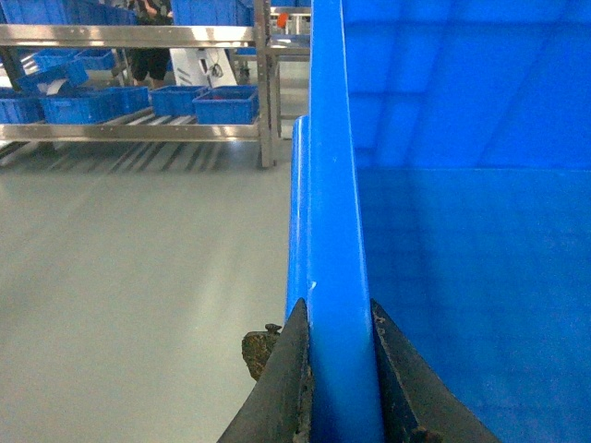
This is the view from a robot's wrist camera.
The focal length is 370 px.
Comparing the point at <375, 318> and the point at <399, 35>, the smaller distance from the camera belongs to the point at <375, 318>.
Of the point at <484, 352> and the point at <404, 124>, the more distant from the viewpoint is the point at <404, 124>.
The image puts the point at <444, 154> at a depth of 311mm.
